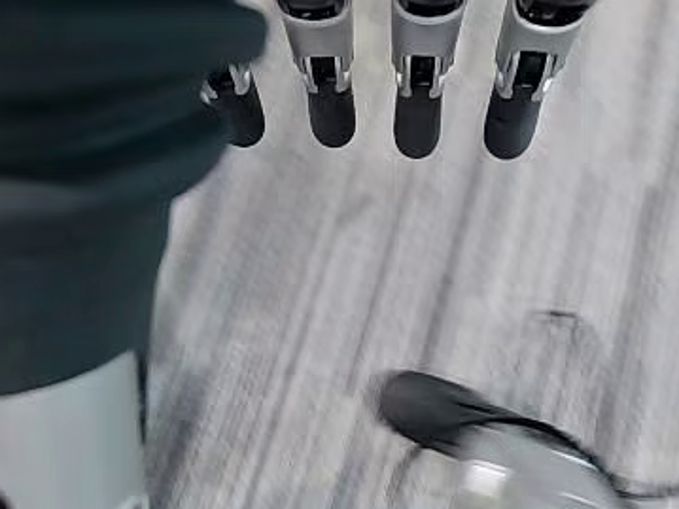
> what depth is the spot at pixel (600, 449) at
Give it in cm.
roughly 57.2 cm
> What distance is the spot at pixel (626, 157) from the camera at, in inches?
roughly 25.4 in
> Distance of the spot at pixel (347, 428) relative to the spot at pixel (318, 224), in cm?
roughly 22.2 cm
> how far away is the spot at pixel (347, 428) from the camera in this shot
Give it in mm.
roughly 603 mm
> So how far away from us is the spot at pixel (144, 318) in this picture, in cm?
roughly 8.5 cm
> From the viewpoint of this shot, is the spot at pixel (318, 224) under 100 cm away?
yep
